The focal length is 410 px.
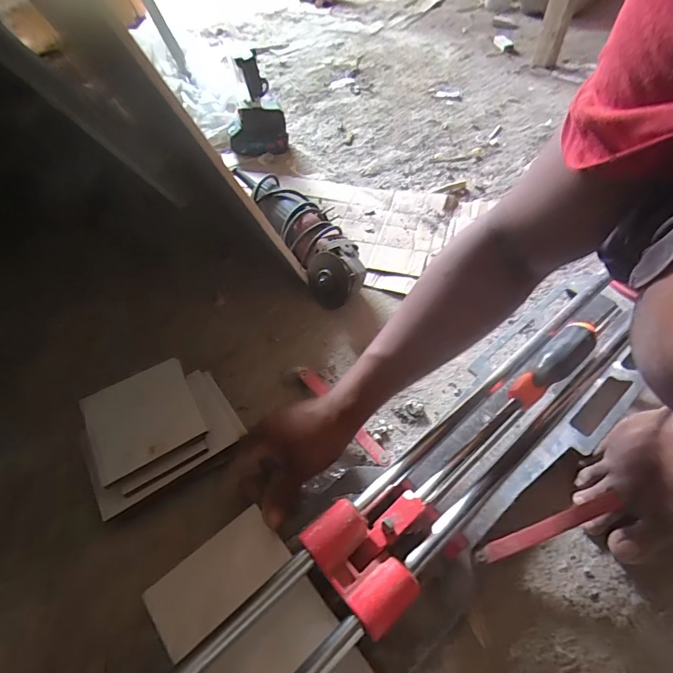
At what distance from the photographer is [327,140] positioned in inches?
35.46

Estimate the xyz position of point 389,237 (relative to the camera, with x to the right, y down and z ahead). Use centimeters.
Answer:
(8.7, -16.0, 66.8)

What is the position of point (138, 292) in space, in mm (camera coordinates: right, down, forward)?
(-357, -79, 742)

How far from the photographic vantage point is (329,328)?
545 millimetres

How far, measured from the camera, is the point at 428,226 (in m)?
0.679

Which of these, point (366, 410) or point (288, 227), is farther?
point (288, 227)

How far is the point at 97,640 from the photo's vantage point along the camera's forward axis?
347mm

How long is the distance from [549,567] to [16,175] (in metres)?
0.922

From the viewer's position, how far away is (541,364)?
0.390m

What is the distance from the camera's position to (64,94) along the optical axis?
796mm

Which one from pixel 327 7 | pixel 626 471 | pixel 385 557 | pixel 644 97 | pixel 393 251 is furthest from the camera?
pixel 327 7

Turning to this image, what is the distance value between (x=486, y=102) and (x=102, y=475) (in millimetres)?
1105

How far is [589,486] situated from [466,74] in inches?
44.37

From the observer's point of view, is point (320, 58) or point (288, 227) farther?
point (320, 58)

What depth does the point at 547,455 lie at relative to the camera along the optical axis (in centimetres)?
41.7

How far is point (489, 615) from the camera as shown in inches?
13.63

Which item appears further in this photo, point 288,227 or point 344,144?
point 344,144

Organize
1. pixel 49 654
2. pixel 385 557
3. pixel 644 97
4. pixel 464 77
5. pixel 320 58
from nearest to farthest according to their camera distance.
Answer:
pixel 644 97
pixel 385 557
pixel 49 654
pixel 464 77
pixel 320 58

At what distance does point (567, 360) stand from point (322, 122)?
2.661 ft

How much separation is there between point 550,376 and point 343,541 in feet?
0.776

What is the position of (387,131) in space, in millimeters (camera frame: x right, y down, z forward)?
(113, -451, 906)

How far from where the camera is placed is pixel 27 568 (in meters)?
0.372

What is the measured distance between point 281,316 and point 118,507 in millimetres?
291
